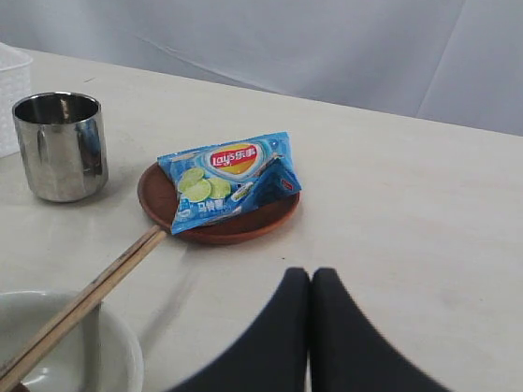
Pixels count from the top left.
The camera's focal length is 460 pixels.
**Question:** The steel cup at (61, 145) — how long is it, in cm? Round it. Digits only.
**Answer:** 10

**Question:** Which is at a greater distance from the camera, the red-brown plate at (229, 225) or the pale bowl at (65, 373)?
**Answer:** red-brown plate

